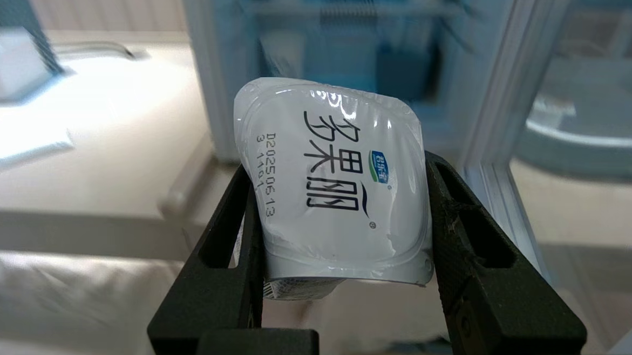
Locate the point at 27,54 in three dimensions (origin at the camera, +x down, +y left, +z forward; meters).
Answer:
(-0.259, 0.606, 0.737)

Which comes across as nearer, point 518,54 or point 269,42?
point 518,54

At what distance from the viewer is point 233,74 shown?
1.505 feet

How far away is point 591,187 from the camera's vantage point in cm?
47.1

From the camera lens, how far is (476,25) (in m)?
0.416

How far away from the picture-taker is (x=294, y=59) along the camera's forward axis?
0.538 m

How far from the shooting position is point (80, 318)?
0.767 m

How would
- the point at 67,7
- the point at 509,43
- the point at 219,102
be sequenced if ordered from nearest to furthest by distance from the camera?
1. the point at 509,43
2. the point at 219,102
3. the point at 67,7

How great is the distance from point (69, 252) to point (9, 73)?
1.478 ft

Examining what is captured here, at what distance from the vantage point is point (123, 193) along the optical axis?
1.537 ft

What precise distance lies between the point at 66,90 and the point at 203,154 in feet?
1.552

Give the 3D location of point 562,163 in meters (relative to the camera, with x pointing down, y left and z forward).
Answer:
(-0.019, -0.349, 0.495)

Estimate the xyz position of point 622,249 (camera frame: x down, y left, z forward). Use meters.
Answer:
(0.082, -0.348, 0.397)

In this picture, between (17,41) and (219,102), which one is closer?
(219,102)

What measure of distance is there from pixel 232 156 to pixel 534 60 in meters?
0.373

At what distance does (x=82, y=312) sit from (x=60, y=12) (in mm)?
800

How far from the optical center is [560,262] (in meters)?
0.418

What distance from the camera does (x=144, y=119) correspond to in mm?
635

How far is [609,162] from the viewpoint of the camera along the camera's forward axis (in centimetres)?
47.7

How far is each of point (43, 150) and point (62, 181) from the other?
10.8 cm

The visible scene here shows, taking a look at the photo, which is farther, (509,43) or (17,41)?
(17,41)

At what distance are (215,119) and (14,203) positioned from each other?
0.284 m

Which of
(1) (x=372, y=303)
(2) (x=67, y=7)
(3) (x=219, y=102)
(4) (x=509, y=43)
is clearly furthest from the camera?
(2) (x=67, y=7)
